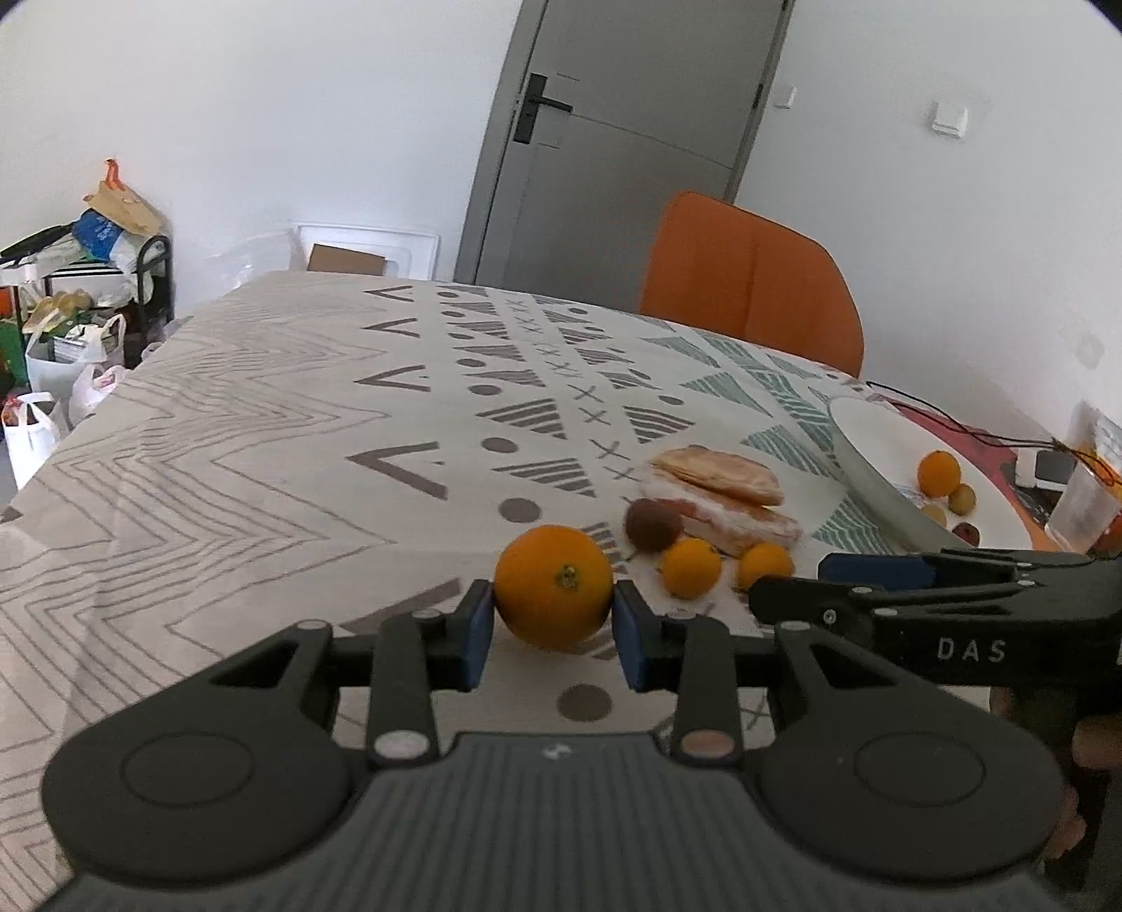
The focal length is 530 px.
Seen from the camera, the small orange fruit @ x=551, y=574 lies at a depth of 14 cm.
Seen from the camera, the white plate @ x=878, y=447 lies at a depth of 38 cm.
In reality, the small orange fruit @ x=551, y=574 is 3 cm wide.
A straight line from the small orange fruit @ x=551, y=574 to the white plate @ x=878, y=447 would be 36 cm long.
